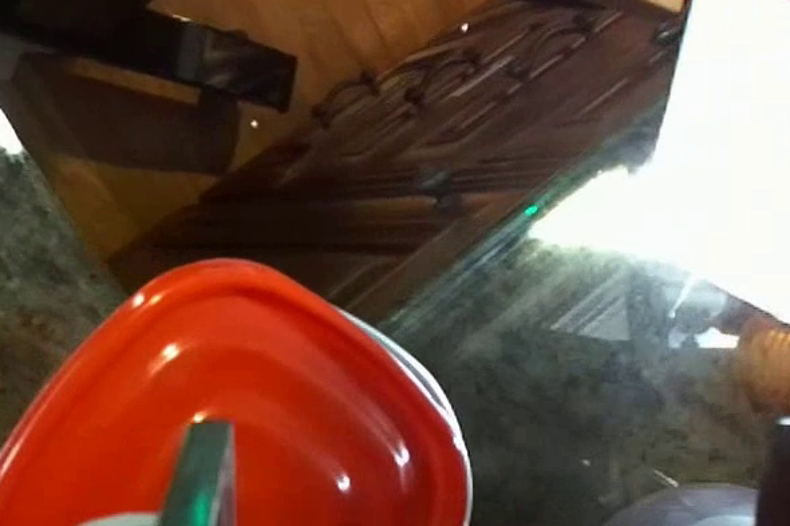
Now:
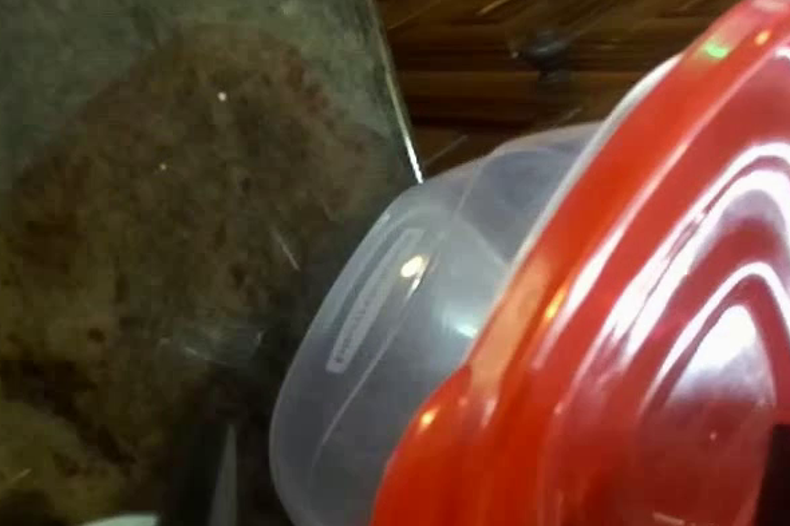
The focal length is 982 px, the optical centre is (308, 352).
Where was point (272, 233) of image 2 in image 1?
hidden
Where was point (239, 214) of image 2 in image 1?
[2, 408]
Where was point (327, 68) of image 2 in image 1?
[50, 311]
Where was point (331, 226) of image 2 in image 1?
hidden
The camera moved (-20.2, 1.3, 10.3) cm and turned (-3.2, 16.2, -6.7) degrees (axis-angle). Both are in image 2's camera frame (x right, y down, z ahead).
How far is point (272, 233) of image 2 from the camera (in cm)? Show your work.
In image 1: hidden, so can't triangulate
Depth ≈ 23.3 cm
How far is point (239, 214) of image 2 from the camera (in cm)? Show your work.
In image 1: (2, 408)
Lens distortion: small
With the camera's turn undone = (2, 408) rotated by (3.2, -16.2, 6.7) degrees = (-343, 298)
Parallax in x = -343 − 239 = -582 px
Pixels from centre = -343 − 308 = -651 px
Depth = (focal length × move right − pixels from centre × move ahead) / parallax = (982 × (-20.2) − (-651) × 10.3) / (-582) = (-19836.4 − (-6705.3)) / (-582) = -13131.1 / (-582) = 22.6 cm
